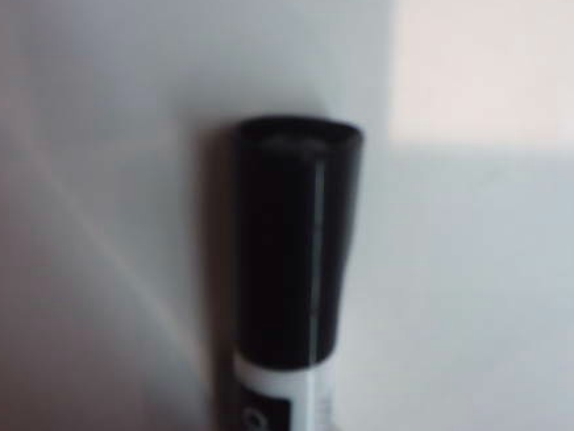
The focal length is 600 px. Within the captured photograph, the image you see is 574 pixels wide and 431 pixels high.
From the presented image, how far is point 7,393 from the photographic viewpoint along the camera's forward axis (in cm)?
9.1

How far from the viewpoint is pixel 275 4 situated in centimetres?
7.3

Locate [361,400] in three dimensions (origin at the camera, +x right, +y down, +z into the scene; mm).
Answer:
(13, 32, 101)

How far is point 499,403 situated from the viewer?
0.106m

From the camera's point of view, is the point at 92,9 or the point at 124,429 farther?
the point at 124,429

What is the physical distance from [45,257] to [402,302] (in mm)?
52

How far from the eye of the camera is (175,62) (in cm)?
7.4

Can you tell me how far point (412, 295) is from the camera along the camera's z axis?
93 millimetres

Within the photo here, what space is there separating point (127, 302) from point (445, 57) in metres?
0.056

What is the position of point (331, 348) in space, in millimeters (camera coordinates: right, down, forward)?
(6, 19, 83)

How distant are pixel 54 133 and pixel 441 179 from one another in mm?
52

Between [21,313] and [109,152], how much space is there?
0.027m

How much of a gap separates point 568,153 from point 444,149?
0.77 inches

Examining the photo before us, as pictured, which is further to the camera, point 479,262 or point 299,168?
point 479,262

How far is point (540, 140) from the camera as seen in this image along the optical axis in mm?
85

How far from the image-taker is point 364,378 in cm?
9.9

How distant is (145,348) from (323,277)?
32 millimetres

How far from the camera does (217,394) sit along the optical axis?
0.096 meters

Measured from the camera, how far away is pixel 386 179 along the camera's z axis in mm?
84

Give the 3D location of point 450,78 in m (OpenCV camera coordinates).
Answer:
(0.022, -0.018, 0.079)

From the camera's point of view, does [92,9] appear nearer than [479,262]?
Yes
